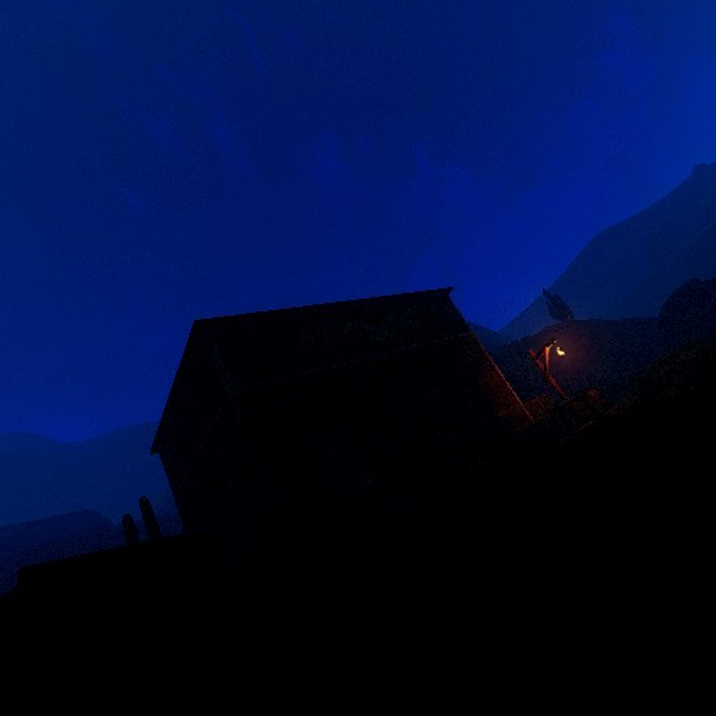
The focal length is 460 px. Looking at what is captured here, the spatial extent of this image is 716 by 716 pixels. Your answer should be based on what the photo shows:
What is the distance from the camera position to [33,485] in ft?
271

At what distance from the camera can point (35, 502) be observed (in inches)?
3046

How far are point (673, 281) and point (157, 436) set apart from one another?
6355cm

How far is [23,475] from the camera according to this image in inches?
3334

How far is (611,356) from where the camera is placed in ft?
104

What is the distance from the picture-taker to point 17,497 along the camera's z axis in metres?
78.0

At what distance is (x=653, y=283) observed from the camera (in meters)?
60.0

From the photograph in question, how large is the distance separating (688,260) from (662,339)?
3629 cm

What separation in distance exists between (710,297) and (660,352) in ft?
15.1

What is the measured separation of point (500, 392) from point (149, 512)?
41.6ft

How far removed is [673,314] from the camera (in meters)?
27.7

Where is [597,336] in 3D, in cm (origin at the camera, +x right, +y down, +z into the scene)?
(1848, -170, 3404)

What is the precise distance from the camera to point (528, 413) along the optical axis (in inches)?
658

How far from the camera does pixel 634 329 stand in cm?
3538

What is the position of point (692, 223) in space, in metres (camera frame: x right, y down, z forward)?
(56.45, -22.74, 72.14)

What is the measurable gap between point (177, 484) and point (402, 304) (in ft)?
34.0

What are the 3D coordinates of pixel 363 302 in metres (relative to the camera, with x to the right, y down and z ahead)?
(0.25, -1.98, 15.89)

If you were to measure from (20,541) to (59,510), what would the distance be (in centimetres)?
3312
